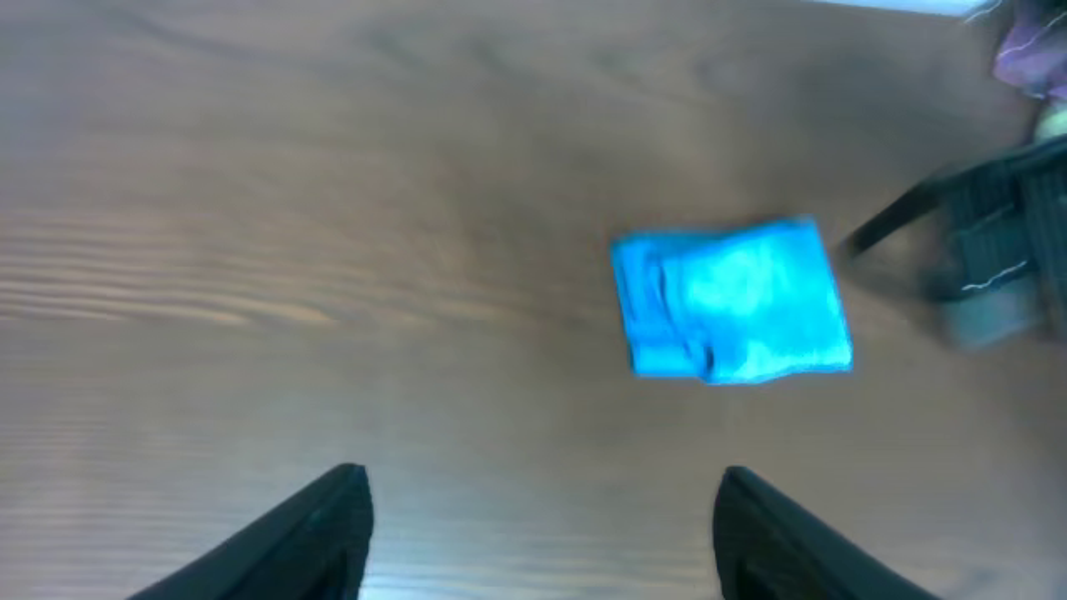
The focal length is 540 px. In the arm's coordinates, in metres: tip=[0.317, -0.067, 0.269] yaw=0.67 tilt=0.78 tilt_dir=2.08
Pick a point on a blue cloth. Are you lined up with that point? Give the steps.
Blue cloth: pixel (727, 294)
Going straight down, the gripper lands at: (469, 478)
Gap right in the picture ≈ 0.179 m
Gap up in the picture ≈ 0.128 m
Picture right, in the arm's axes = (cos(yaw), sin(yaw)) = (cos(0.67), sin(0.67)) = (0.784, 0.621)
Picture up, in the arm's axes = (-sin(yaw), cos(yaw)) = (-0.621, 0.784)
Move = gap right · picture right + gap up · picture up = 0.179 · (0.784, 0.621) + 0.128 · (-0.621, 0.784) = (0.061, 0.212) m
Goal = tip + move = (0.317, -0.067) + (0.061, 0.212) = (0.378, 0.145) m
Distance to move = √(0.061² + 0.212²) = 0.221 m
Lined up (within 0.02 m)? 0.221 ≥ 0.02, so no
